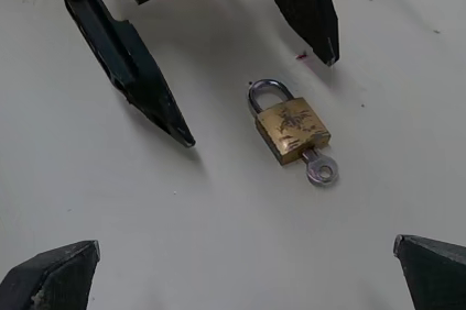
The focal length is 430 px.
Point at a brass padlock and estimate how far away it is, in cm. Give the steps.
Pixel: (293, 131)
Opposite edges: (271, 149), (316, 115)
Size in the image = sqrt((316 - 271)^2 + (149 - 115)^2) = 56 px
True size ≈ 2.5 cm
Depth = focal length * true size / size in the image = 430 * 2.5 / 56 = 19.2 cm
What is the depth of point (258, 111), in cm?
19.5
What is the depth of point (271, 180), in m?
0.183
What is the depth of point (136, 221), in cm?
17.5
